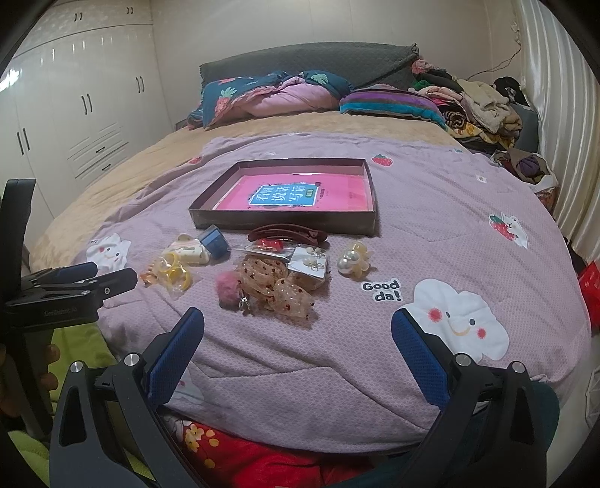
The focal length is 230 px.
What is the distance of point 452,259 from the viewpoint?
0.263 meters

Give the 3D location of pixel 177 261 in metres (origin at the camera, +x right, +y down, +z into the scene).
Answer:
(-0.171, 0.021, 0.295)

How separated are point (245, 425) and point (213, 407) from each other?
0.045m

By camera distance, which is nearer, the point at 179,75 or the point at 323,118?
the point at 323,118

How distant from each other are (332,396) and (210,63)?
2784mm

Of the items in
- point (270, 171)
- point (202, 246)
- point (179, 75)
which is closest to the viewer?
point (202, 246)

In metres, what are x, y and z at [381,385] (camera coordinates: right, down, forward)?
(0.080, 0.133, 0.182)

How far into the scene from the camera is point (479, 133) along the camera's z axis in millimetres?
1130

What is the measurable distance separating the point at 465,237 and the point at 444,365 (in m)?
0.318

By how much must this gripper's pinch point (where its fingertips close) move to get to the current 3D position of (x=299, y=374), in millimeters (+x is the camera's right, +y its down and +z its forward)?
(1, 90, 74)

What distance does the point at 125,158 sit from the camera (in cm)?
183.2

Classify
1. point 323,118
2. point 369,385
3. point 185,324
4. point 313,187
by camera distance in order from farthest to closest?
point 323,118 > point 313,187 > point 369,385 > point 185,324

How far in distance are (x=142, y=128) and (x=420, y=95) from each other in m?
2.758

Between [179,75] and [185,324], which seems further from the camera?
[179,75]

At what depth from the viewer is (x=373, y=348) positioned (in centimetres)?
20.1

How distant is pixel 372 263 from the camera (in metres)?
0.282

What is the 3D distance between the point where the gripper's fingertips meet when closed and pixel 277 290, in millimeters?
102

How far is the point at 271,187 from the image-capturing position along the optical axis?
0.470 metres

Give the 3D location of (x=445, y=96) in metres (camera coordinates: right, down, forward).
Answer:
(1.052, -1.069, 1.123)

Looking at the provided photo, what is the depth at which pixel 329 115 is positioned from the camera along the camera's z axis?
3.647ft

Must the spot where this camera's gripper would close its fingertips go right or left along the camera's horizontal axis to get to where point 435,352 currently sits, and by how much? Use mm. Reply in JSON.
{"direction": "right", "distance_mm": 53}

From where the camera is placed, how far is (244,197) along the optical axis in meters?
0.444

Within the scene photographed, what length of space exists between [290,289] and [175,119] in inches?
124.13

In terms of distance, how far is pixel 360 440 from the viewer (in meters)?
0.169

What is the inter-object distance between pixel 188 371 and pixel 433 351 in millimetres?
259

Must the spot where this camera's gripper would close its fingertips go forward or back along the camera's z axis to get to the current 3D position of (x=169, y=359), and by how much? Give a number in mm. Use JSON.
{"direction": "back", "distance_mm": 55}

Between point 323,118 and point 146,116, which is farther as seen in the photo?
point 146,116
